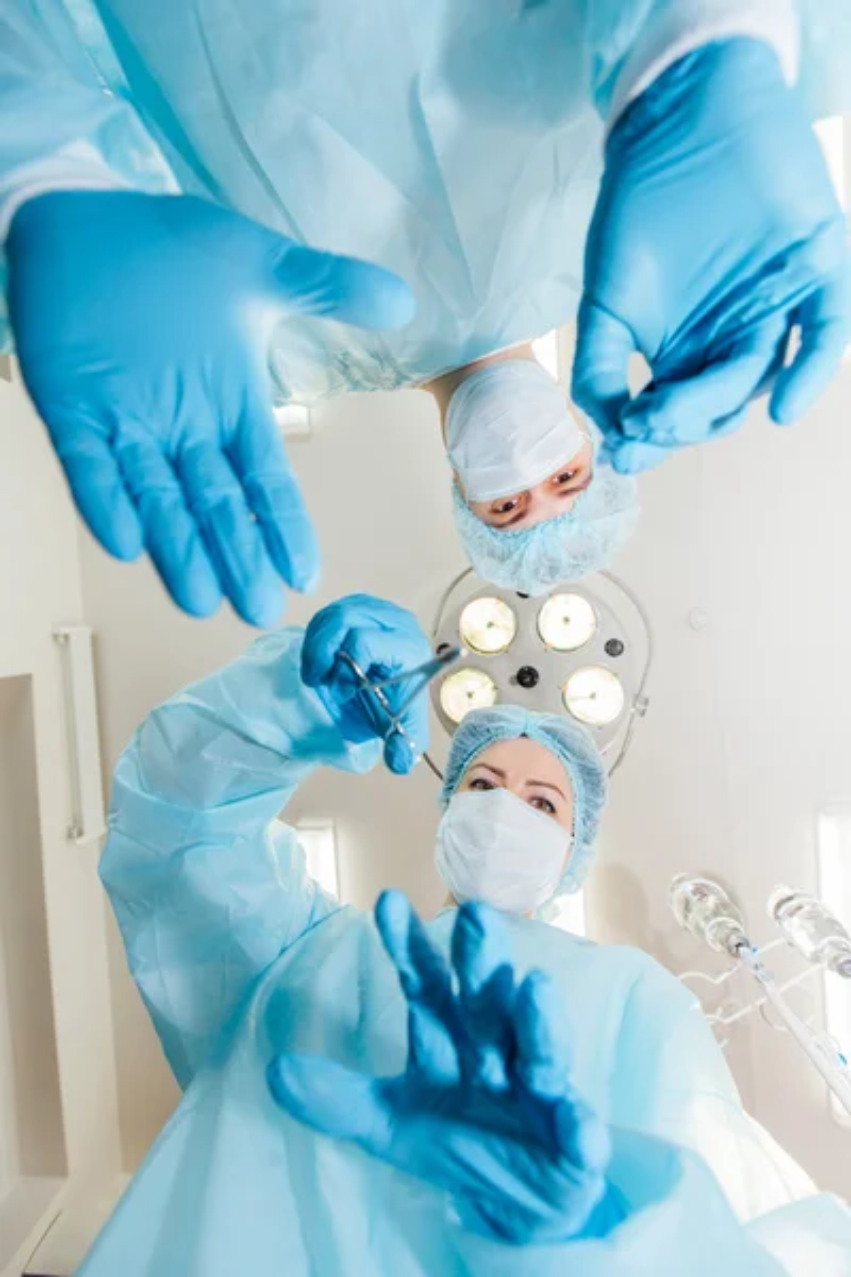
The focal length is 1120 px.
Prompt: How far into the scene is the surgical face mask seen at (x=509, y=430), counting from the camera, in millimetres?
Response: 1038 mm

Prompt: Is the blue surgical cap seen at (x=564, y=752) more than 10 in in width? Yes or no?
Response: no

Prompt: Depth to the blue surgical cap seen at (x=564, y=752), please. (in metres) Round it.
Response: 1.21 m

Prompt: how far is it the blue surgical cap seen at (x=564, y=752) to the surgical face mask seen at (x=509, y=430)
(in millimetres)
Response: 365 mm

